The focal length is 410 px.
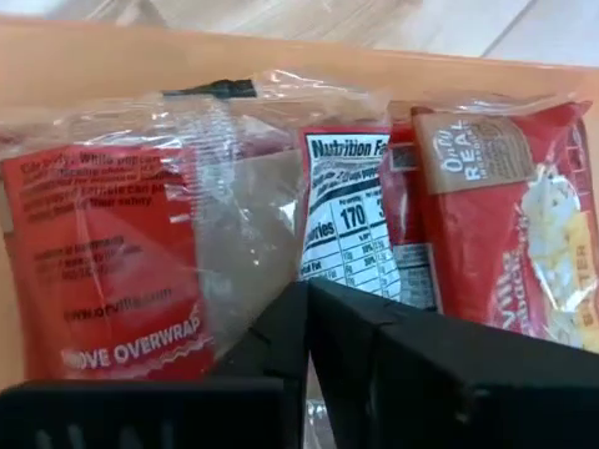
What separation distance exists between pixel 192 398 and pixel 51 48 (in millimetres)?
126

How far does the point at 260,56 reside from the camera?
0.15 metres

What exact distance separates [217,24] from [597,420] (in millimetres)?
152

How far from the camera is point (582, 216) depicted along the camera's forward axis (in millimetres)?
170

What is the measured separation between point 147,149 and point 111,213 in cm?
1.8

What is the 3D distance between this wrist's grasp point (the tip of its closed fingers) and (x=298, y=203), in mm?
26

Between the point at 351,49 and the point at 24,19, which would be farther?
the point at 351,49

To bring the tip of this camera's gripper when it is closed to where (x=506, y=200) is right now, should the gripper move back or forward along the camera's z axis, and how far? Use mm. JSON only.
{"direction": "forward", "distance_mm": 37}

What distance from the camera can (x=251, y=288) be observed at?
0.11 meters

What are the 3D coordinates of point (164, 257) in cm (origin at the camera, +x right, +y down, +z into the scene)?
(-3.3, 0.8, 9.6)

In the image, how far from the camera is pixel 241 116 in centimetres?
11.1

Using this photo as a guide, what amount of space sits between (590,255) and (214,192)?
0.515 feet

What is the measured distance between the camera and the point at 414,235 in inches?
5.50

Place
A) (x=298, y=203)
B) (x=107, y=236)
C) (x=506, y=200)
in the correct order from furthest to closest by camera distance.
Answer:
1. (x=506, y=200)
2. (x=298, y=203)
3. (x=107, y=236)

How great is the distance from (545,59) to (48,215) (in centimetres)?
27.6

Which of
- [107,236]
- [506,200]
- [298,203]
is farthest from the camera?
[506,200]

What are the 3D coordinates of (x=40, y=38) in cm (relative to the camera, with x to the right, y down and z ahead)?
(-7.8, -5.7, 11.6)

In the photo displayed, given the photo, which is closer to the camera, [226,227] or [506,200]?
[226,227]

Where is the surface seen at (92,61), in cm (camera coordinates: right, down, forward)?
(-6.5, -5.2, 12.3)

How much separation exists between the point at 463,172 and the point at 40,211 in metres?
0.13

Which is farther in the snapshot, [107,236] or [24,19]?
[24,19]

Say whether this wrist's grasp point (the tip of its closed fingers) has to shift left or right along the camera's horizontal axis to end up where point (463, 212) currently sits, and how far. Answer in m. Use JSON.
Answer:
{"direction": "right", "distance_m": 0.053}

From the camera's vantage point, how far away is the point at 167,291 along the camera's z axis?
96 millimetres

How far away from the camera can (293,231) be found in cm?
11.2

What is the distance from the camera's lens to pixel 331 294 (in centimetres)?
9.2

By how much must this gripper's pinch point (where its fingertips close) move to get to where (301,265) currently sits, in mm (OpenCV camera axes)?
(-1, -9, 3)

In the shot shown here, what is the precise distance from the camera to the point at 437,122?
0.463ft
